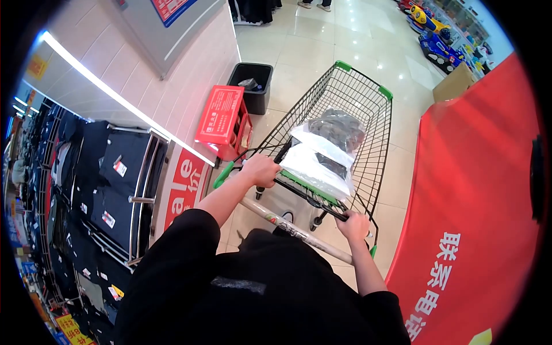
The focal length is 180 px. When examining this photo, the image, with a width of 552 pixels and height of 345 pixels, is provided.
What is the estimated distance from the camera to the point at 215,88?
2.917ft

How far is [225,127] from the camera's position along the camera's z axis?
87.5cm

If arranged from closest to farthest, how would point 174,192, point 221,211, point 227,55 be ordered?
point 221,211
point 174,192
point 227,55

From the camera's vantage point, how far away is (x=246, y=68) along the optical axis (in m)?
1.176

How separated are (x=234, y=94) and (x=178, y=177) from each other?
0.552 metres

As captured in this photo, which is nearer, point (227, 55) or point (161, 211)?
point (161, 211)

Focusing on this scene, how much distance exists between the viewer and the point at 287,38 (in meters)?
1.451

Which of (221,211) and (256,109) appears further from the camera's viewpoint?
(256,109)

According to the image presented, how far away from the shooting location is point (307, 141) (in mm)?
840

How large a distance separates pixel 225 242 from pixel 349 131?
3.809 feet

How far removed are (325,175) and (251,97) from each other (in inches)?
33.96

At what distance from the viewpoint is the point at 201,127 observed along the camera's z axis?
34.33 inches

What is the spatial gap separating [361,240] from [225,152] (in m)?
1.138

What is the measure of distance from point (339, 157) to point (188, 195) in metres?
0.860

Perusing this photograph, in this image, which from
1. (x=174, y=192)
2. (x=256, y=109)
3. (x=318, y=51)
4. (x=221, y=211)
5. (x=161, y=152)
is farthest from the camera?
(x=318, y=51)

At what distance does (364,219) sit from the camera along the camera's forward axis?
467 mm

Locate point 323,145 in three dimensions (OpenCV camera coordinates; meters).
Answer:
(0.233, -0.162, 0.817)

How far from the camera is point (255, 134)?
139.5 centimetres

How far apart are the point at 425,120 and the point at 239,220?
6.898 feet

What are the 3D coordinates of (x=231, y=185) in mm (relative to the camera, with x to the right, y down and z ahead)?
(-109, 17, 441)

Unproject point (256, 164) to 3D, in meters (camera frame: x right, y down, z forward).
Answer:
(-0.051, -0.041, 0.496)

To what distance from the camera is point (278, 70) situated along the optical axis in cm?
150.9

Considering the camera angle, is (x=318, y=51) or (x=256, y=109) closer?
(x=256, y=109)
